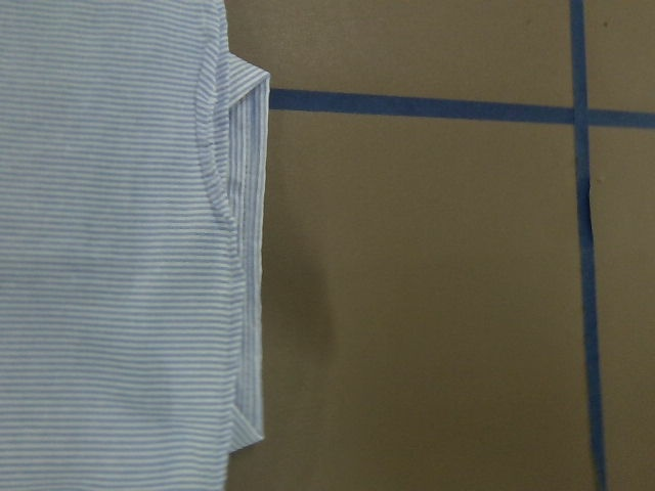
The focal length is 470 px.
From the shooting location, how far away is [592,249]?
0.28m

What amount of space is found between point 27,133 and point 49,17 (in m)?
0.05

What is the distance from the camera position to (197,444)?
0.19 m

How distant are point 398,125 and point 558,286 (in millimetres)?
130

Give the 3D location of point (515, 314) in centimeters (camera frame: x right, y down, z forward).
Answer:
(10.2, 3.9, 25.9)

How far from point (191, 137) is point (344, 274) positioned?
94 mm

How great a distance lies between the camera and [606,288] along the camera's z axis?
27.8 cm

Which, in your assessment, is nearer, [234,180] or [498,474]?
[234,180]

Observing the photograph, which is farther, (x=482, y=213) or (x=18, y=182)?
(x=482, y=213)

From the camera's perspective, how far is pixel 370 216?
236 mm

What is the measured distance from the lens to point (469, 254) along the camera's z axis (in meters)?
0.25

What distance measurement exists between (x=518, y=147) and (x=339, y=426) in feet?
0.58

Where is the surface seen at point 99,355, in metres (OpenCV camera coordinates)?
(-0.088, 0.043, 0.182)

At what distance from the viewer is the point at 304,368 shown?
8.82 inches

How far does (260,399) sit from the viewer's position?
213 mm

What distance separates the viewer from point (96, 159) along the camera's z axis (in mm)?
185

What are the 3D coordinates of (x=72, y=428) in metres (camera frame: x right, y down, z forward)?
(-0.097, 0.070, 0.179)

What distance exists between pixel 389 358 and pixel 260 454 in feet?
0.25

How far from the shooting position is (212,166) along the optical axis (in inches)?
7.85

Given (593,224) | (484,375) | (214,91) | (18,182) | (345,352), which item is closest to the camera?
(18,182)

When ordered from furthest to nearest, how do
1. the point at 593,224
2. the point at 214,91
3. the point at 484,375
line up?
the point at 593,224 > the point at 484,375 > the point at 214,91

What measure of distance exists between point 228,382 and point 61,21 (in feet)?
0.52

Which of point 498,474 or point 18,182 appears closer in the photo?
point 18,182
